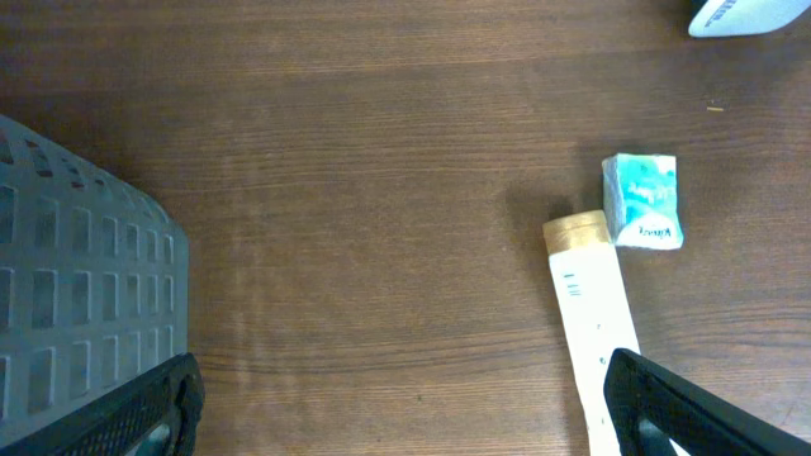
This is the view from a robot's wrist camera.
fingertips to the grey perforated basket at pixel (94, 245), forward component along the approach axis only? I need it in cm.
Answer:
12.4 cm
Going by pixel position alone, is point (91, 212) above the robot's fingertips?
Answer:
Yes
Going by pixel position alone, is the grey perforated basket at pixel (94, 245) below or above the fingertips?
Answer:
Above
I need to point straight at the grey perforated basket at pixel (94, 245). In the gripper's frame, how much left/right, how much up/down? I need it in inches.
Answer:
Left: 6.7 in; down: 1.3 in
